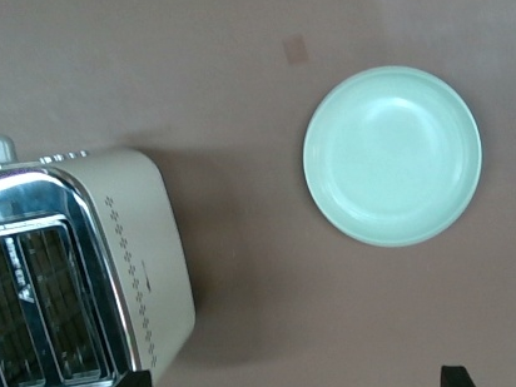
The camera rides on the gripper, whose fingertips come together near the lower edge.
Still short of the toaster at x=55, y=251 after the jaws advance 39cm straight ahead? No.
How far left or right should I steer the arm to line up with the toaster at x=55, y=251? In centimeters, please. Roughly 22.9cm to the left for the toaster at x=55, y=251.
